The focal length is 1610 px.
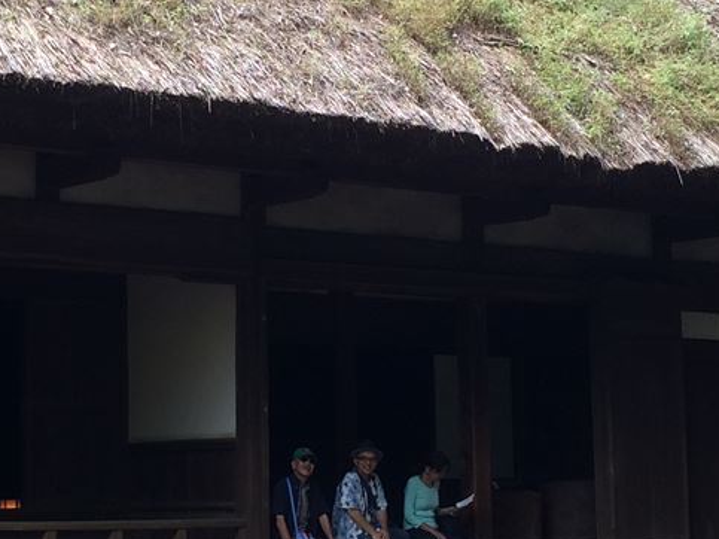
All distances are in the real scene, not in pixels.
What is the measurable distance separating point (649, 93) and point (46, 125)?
3865mm

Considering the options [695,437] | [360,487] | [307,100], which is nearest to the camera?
[307,100]

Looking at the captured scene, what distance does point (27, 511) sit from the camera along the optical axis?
10980 millimetres

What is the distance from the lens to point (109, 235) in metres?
9.36

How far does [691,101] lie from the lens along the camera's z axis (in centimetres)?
1007

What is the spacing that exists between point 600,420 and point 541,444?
2682 mm

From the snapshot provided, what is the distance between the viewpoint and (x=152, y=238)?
9521mm

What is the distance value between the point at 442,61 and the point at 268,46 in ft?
3.76

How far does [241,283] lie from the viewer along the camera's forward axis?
9.93 metres

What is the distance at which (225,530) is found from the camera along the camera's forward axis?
32.2 ft

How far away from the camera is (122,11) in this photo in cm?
840

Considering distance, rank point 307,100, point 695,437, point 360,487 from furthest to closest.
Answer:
point 695,437 > point 360,487 > point 307,100

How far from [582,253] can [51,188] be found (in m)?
4.06

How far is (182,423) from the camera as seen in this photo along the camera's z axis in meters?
10.7

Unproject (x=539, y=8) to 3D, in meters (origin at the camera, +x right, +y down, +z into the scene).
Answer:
(1.16, -1.68, 10.40)

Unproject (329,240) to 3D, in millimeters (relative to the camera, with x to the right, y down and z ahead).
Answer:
(-189, -184, 10226)

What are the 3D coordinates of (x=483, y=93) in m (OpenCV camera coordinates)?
(0.70, -1.01, 9.21)

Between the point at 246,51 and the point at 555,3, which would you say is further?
the point at 555,3

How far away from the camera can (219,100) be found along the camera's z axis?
805cm

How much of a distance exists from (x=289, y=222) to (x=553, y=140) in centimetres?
191

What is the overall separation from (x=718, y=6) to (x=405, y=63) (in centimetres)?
381

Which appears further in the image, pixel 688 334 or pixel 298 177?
pixel 688 334
